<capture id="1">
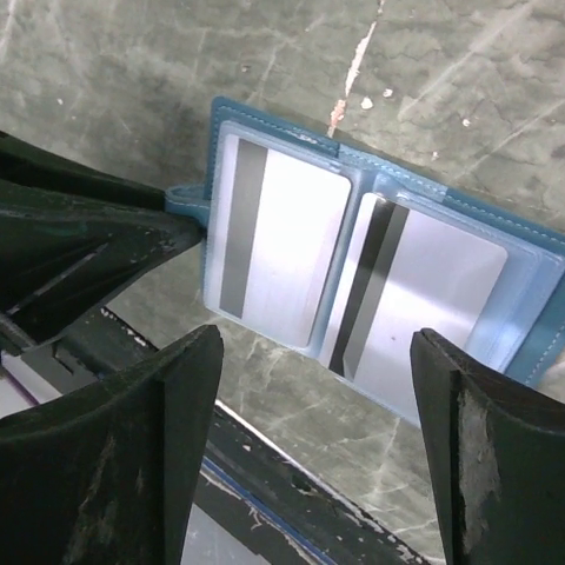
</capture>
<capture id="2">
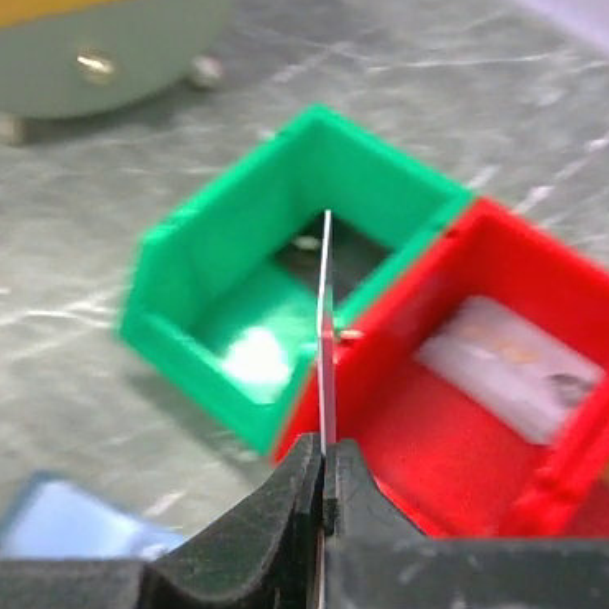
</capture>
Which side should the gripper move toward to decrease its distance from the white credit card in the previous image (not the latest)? Right.
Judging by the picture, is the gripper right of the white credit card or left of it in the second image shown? Left.
